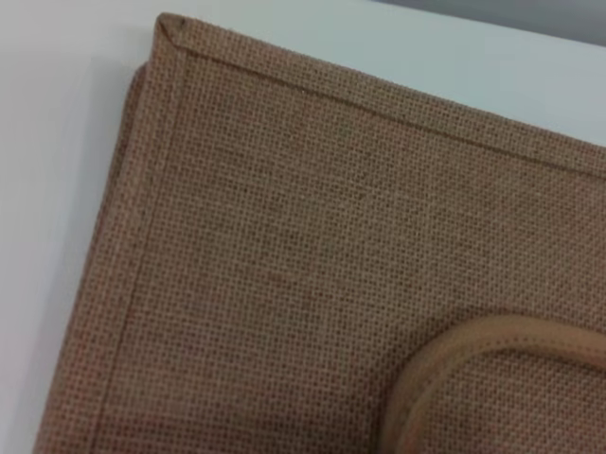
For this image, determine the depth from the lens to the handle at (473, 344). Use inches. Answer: 9.5 inches
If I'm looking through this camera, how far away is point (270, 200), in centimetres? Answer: 24.7 centimetres
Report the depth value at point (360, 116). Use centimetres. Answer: 27.6 centimetres
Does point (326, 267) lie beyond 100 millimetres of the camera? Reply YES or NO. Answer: YES
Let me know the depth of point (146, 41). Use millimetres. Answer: 272 millimetres
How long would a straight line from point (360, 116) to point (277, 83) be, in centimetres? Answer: 4.2 centimetres
